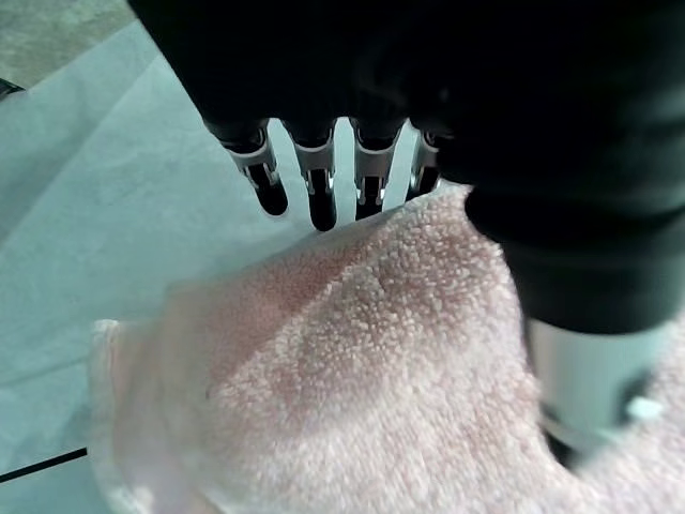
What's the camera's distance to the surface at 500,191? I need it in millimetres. 65 millimetres
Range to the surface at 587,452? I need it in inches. 3.6 inches
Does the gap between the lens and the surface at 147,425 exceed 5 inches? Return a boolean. True
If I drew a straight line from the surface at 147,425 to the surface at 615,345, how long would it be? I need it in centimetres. 22.4 centimetres
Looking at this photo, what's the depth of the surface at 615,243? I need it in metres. 0.066 metres
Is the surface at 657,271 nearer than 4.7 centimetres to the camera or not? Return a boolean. False
